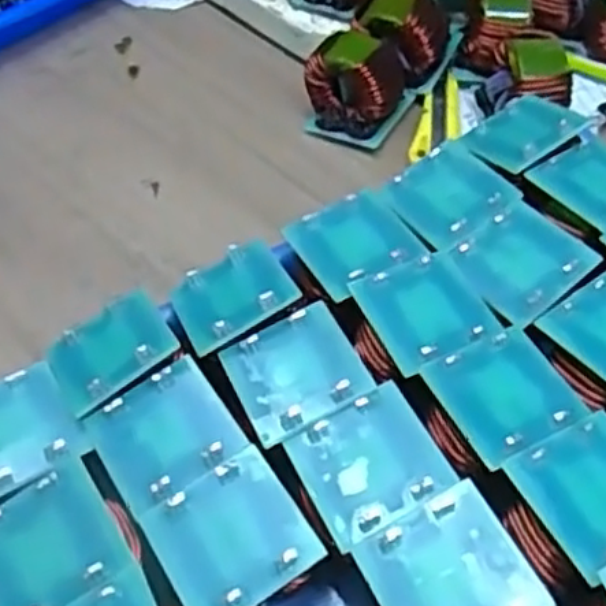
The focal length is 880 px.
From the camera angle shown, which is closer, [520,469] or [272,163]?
[520,469]

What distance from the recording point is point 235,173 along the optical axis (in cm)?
46.7

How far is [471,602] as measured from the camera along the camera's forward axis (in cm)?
26.6

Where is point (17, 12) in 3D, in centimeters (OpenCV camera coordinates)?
(-17.4, -17.8, 53.6)

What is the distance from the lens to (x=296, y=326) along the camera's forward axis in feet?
1.097

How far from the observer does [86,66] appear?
0.538m

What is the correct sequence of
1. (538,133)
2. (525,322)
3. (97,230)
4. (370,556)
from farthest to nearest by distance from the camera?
(97,230), (538,133), (525,322), (370,556)

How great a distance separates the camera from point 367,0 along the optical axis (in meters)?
0.479

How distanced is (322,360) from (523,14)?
0.819 ft

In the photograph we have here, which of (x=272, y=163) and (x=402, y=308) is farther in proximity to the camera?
(x=272, y=163)

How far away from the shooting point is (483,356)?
0.320 meters

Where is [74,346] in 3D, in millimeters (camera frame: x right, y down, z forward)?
(-88, 16, 348)

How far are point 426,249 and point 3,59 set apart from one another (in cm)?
32.3

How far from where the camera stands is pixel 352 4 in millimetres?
488

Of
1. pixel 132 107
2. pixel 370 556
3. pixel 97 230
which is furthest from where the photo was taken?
pixel 132 107

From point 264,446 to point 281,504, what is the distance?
0.025 meters

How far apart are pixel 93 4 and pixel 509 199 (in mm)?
339

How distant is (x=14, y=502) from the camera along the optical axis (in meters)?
0.304

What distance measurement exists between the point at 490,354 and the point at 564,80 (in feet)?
0.568

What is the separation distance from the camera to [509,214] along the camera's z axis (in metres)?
0.359

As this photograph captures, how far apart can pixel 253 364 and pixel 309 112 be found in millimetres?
203

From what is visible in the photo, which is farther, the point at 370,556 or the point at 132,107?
the point at 132,107

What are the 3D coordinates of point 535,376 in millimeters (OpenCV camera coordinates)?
(83, 26, 312)
